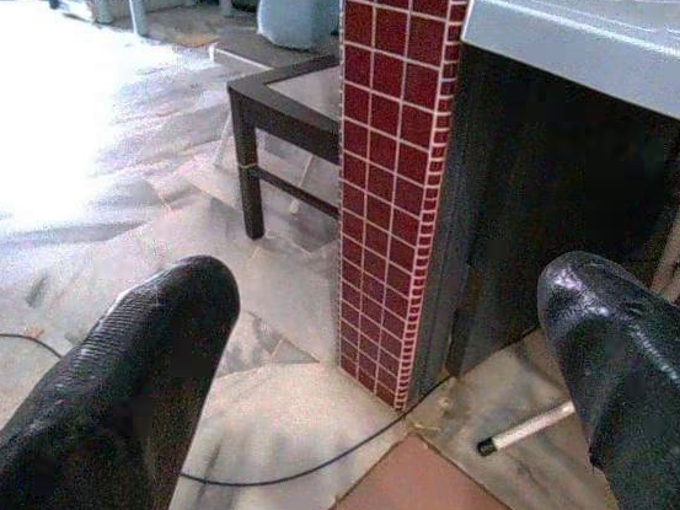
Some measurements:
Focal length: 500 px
the red tiled pillar near [399, 175]/pixel [182, 282] farther from lens	the red tiled pillar near [399, 175]
depth at pixel [205, 214]	53 in
estimated depth of pixel [357, 256]	31 in
range to pixel [376, 334]	33 in
sensor-to-pixel [376, 85] distance	23 in
